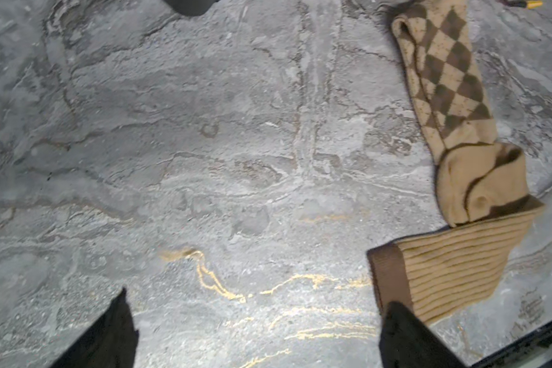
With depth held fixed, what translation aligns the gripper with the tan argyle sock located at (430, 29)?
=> 16.1 centimetres to the right and 3.3 centimetres up to line up with the tan argyle sock located at (430, 29).
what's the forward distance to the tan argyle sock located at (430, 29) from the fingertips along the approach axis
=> About 25.6 centimetres along the axis.
